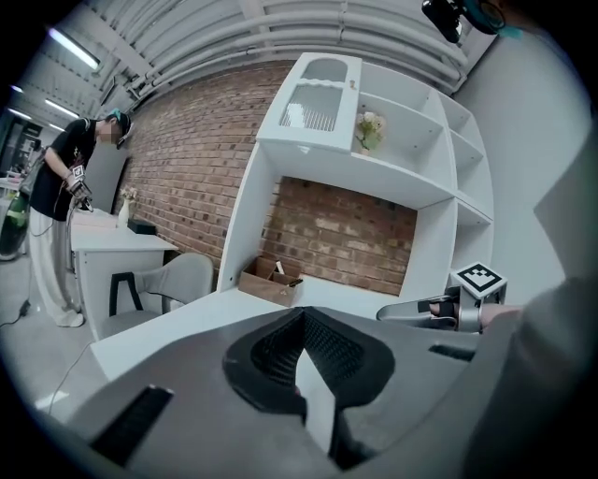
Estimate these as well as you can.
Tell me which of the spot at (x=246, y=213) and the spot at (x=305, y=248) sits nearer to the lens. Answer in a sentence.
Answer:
The nearer to the camera, of the spot at (x=246, y=213) and the spot at (x=305, y=248), is the spot at (x=246, y=213).
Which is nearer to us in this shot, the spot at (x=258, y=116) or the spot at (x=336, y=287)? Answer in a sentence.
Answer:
Of the spot at (x=258, y=116) and the spot at (x=336, y=287), nearest the camera position is the spot at (x=336, y=287).
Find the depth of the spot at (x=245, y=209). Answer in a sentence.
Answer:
The camera is separated from the spot at (x=245, y=209) by 443 mm.
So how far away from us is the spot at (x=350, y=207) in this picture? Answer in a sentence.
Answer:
From the lens, the spot at (x=350, y=207) is about 670 mm away.
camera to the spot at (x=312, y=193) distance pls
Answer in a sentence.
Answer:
The spot at (x=312, y=193) appears at a camera distance of 691 mm.
